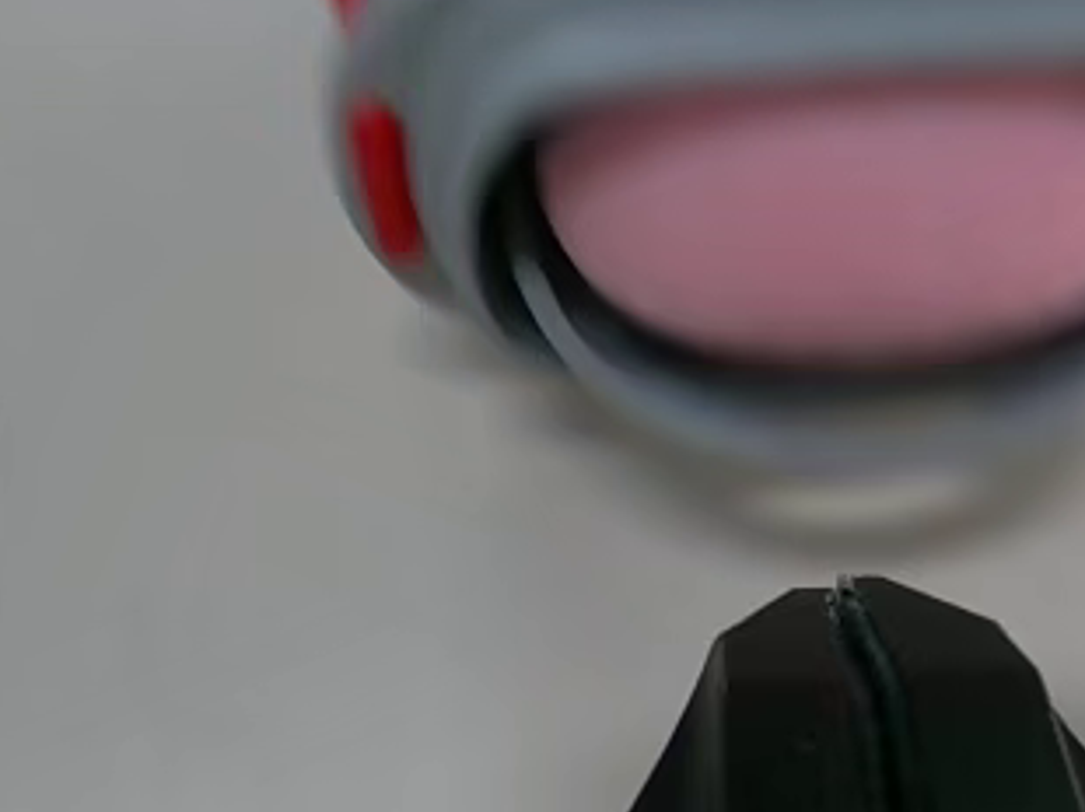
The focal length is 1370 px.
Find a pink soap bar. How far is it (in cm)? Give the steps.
Pixel: (862, 208)
Endpoints: (851, 85), (868, 362)
Size in the image = √((868 - 851)² + (362 - 85)²) = 278 px
True size ≈ 1.8 cm
Depth = focal length · true size / size in the image = 1370 · 1.8 / 278 = 8.9 cm
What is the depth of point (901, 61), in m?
0.088
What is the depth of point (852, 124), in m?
0.088
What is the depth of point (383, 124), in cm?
10.2
